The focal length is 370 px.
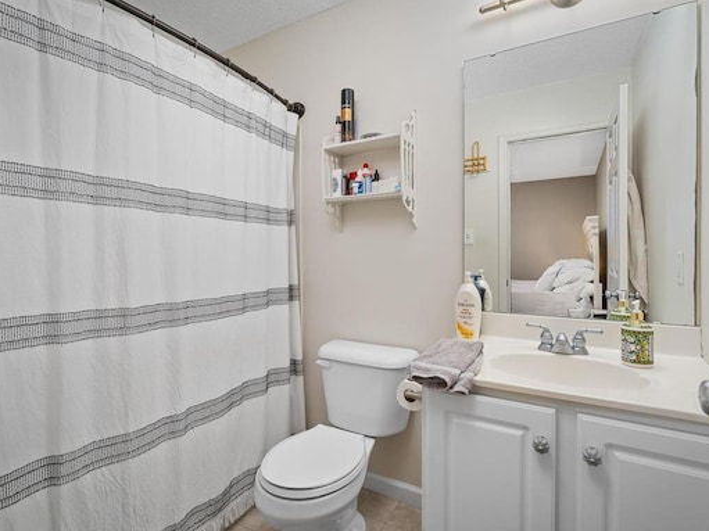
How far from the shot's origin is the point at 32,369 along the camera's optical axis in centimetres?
103

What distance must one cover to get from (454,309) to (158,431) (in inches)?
47.4

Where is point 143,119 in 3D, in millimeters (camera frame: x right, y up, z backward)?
(-710, 495, -1275)

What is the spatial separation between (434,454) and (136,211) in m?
1.24

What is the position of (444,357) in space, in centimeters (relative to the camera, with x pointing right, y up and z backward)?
(29, -29, -115)

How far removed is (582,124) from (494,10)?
23.4 inches

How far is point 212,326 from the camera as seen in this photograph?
59.9 inches

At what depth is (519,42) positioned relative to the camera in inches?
55.7

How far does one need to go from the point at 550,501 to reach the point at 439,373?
418 mm

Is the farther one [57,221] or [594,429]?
[57,221]

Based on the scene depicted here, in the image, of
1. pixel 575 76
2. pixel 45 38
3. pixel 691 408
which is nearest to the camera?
pixel 691 408

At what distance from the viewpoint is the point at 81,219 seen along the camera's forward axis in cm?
113

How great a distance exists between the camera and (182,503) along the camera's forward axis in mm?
1404

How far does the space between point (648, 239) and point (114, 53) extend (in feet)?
6.15

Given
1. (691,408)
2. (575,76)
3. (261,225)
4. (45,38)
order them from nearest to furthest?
(691,408)
(45,38)
(575,76)
(261,225)

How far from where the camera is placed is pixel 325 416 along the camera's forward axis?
6.46ft

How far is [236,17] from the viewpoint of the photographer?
6.34 ft

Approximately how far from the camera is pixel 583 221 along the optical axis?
133 cm

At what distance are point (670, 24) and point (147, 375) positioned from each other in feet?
6.94

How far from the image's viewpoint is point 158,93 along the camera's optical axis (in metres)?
1.33

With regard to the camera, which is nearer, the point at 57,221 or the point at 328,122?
the point at 57,221

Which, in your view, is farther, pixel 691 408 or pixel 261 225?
pixel 261 225

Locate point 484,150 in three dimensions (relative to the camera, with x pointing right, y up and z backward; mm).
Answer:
(543, 478, -1486)
